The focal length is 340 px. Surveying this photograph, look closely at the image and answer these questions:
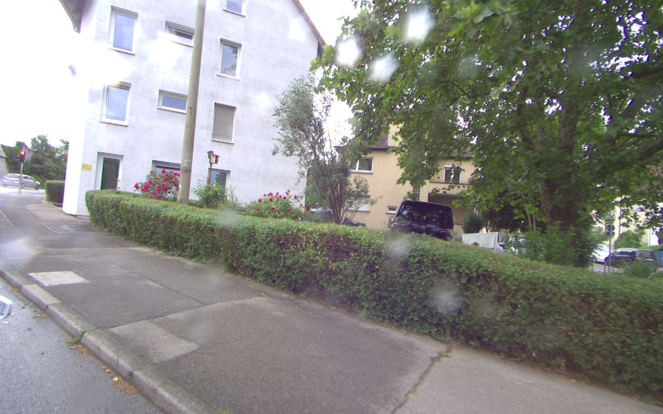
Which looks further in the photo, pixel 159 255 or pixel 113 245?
pixel 113 245

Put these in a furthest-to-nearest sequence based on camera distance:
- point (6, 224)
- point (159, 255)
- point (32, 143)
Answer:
point (32, 143) > point (6, 224) > point (159, 255)

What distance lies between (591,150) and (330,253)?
4.94 metres

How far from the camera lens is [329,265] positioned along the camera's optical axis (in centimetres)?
477

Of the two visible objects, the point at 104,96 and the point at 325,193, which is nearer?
the point at 325,193

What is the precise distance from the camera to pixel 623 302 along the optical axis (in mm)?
3061

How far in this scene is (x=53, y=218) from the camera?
11.6 metres

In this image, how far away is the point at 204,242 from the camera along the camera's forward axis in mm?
6542

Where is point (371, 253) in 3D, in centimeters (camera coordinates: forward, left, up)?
(430, -48, -45)

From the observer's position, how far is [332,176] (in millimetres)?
7640

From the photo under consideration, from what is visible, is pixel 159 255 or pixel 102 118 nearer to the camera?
pixel 159 255

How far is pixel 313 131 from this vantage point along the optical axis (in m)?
7.03

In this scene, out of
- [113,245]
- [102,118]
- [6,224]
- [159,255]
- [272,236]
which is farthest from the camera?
[102,118]

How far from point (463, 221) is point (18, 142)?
72.4 metres

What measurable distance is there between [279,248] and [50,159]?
266ft

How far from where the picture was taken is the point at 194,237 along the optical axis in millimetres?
6749

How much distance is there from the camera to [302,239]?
5153mm

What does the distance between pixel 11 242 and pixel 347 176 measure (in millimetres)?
7131

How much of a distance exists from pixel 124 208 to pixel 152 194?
62.8 inches

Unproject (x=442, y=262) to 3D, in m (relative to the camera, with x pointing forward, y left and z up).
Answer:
(3.79, -1.22, -0.49)

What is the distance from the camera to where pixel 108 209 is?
9.44m

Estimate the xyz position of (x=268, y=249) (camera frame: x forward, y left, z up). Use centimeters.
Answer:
(549, 103, -52)

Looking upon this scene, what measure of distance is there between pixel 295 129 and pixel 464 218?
2335 centimetres
